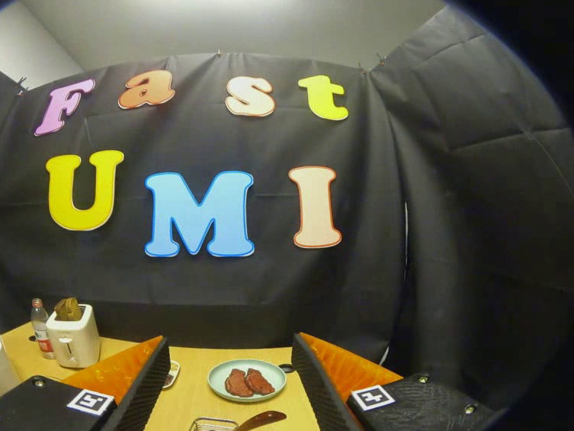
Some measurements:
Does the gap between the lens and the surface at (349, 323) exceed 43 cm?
yes
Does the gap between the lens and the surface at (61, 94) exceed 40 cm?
yes
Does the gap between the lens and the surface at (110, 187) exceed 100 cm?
no
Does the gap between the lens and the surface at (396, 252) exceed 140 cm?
no
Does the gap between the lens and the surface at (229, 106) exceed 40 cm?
yes
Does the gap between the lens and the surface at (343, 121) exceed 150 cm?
no
